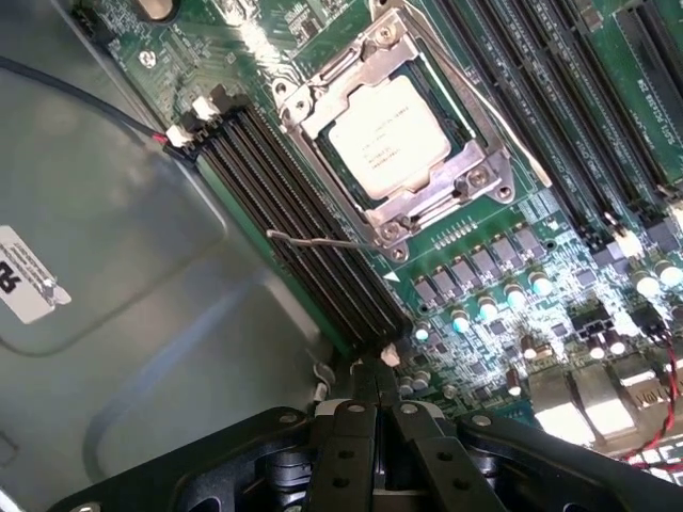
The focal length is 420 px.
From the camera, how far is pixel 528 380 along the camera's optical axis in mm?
215

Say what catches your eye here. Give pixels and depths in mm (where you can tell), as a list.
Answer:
- thin wire lever [321, 241]
- cpu [390, 136]: 181 mm

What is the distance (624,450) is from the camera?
17.9 cm

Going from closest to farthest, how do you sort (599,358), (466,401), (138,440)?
(138,440), (599,358), (466,401)

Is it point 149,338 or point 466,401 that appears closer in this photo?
point 149,338

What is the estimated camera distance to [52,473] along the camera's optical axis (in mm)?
109

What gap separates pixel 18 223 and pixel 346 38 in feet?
0.47

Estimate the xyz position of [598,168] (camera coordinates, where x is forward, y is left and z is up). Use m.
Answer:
(0.169, -0.105, 0.038)

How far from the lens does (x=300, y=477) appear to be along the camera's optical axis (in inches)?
3.95

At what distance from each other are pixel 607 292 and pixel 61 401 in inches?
8.49

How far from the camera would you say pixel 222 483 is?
0.282 ft

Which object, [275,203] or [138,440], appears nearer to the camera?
[138,440]

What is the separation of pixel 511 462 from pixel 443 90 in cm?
14.0

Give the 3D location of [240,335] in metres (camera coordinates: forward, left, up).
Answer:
(0.193, 0.046, -0.034)

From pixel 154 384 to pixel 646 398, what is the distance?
0.21 metres

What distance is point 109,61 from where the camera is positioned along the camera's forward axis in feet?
0.68

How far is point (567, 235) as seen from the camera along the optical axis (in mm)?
185

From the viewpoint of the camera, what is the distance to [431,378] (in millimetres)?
234
